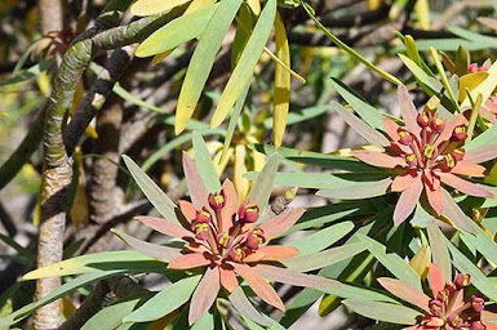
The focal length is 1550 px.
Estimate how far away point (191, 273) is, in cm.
70.3
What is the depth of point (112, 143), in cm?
115.8
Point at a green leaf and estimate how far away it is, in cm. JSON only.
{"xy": [208, 53], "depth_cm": 71.0}
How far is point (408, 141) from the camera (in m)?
0.741
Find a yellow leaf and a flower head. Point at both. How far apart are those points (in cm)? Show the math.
Yellow leaf: at (282, 83), depth ≈ 77.4 cm
Flower head: at (225, 244), depth ≈ 69.8 cm
Difference across the image ≈ 7.7 cm
Depth difference = 77.4 - 69.8 = 7.6 cm
Straight-line distance = √(difference across the image² + depth difference²) = √(7.7² + 7.6²) = 10.8 cm
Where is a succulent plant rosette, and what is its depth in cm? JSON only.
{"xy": [205, 295], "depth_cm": 68.0}
